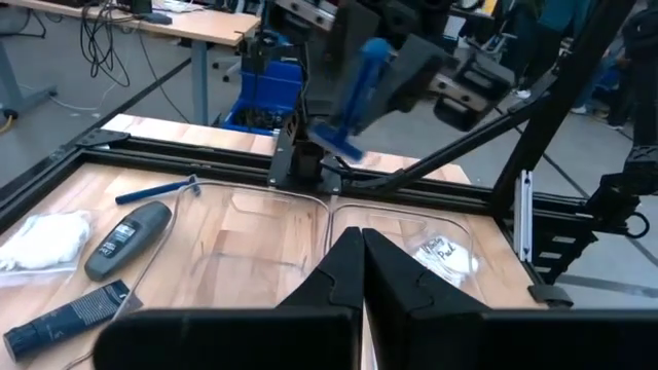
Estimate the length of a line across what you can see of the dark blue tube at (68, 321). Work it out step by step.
Actual size ≈ 3.2 cm
Opposite edges: (61, 306), (75, 335)
Size in pixels = √((75 − 61)² + (335 − 306)²) = 32 px
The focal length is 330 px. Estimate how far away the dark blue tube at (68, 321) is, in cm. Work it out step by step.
Distance = focal length × actual size / size in pixels = 330 × 3.2 / 32 = 33.0 cm
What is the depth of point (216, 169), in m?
0.57
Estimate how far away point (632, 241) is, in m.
2.18
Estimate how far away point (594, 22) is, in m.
0.43
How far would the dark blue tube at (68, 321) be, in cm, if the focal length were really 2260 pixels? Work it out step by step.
Distance = focal length × actual size / size in pixels = 2260 × 3.2 / 32 = 226.0 cm
